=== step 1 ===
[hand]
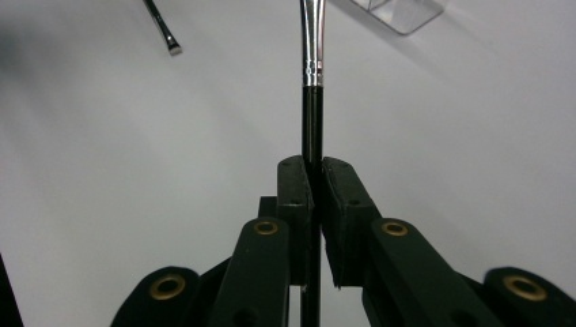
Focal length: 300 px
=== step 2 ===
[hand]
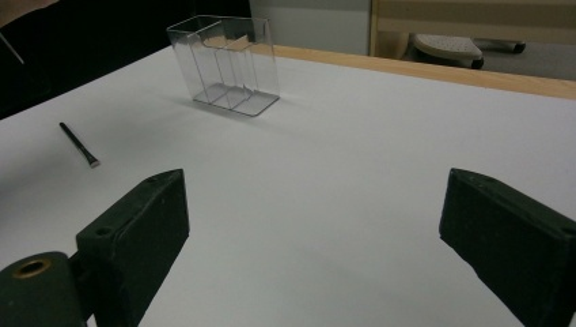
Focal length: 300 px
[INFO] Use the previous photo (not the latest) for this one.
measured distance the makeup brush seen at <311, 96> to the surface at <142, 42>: 9.1 inches
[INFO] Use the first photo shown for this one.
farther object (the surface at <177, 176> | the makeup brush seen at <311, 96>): the surface at <177, 176>
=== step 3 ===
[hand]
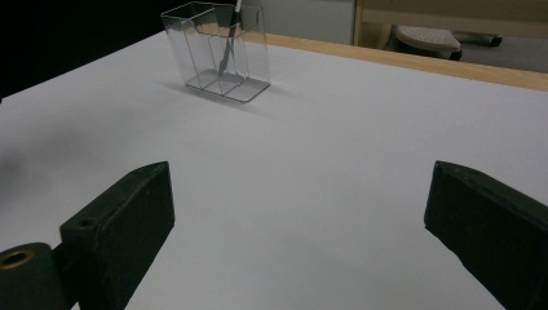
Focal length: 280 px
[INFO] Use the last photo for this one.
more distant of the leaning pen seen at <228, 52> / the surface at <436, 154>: the leaning pen seen at <228, 52>
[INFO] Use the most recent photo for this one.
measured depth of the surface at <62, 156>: 12.7 inches
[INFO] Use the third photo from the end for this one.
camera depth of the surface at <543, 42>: 9.7 inches
